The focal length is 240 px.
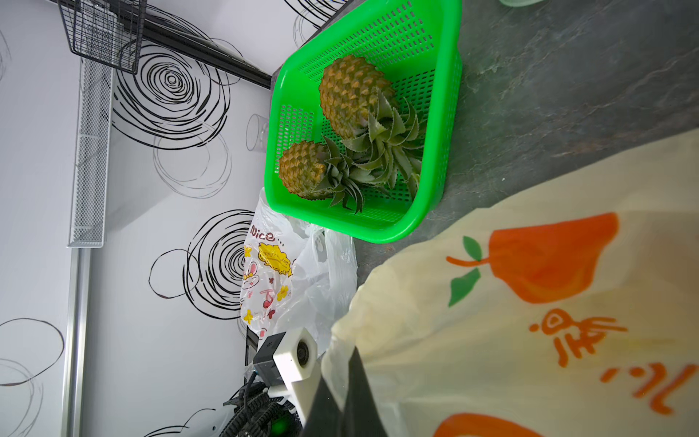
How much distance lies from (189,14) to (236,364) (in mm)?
905

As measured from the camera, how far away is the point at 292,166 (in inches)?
16.17

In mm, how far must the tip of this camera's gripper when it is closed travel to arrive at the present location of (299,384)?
141

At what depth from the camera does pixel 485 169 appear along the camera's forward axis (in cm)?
27.7

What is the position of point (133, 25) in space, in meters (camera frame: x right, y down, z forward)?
(-0.466, -0.400, 0.543)

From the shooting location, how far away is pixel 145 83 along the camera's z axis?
2.006 feet

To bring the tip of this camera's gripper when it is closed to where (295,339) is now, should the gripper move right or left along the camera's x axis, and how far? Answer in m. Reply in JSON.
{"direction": "left", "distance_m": 0.041}

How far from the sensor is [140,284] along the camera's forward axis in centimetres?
61.0

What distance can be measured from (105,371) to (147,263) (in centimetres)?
24.1

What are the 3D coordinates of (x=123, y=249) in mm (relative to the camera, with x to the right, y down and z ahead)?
(-529, 72, 588)

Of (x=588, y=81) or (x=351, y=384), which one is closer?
(x=351, y=384)

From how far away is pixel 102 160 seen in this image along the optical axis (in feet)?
1.629

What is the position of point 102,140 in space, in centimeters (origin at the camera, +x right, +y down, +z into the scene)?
(-49.0, -14.7, 49.6)

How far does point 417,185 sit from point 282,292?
15.34 inches

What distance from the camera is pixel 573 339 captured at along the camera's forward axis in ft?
0.513

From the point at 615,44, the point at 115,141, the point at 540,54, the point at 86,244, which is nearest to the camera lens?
the point at 615,44

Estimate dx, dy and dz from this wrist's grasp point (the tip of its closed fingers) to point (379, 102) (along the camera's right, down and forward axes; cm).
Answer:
(4.0, -17.1, 17.9)

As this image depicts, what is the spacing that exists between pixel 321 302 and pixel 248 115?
0.605 m

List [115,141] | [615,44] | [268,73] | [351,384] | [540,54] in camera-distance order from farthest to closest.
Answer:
1. [268,73]
2. [115,141]
3. [540,54]
4. [615,44]
5. [351,384]

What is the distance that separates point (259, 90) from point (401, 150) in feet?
2.245

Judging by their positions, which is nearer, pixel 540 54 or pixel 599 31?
pixel 599 31

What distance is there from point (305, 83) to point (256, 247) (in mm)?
356

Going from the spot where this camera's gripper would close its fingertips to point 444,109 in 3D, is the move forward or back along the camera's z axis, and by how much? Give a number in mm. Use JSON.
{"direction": "forward", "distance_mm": 129}

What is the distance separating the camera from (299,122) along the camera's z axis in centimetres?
51.5

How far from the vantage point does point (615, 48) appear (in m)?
0.205

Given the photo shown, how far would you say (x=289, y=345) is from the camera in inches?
8.09

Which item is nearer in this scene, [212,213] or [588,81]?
[588,81]
